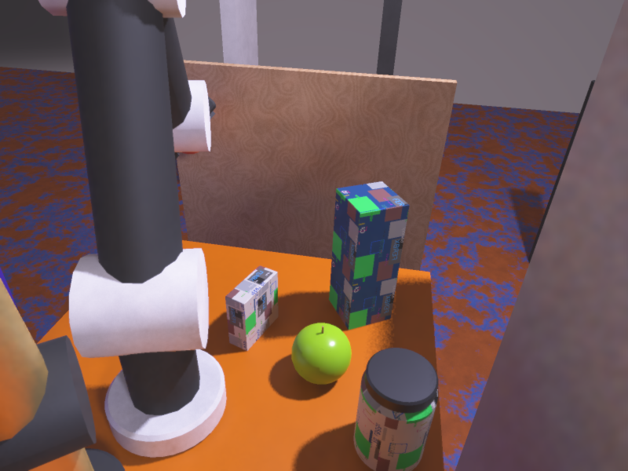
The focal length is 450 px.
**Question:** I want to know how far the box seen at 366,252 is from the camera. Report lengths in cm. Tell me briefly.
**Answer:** 56.4 centimeters or so.

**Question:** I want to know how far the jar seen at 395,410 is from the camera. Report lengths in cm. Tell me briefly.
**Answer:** 40.3 centimeters or so.

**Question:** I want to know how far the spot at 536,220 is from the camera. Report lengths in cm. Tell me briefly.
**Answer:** 262.2 centimeters or so.

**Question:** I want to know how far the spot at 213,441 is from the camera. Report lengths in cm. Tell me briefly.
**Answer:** 48.3 centimeters or so.

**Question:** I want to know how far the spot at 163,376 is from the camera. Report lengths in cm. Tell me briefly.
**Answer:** 44.1 centimeters or so.

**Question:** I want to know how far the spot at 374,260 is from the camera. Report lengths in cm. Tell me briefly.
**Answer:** 57.7 centimeters or so.

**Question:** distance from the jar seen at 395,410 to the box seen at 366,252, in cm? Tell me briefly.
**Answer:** Best guess: 21.1 centimeters.

